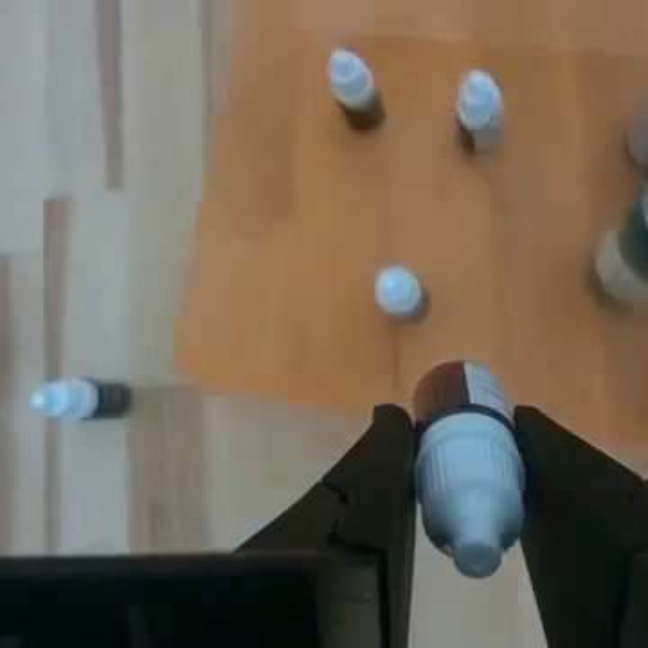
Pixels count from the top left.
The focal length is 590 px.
If the small white-capped bottle seen at (76, 398) were slid straight toward the white cap seen at (468, 461), would it move left or right across the image? right
If this photo were flipped left to right, would the white cap seen at (468, 461) appear to the left or right of the small white-capped bottle seen at (76, 398)? left
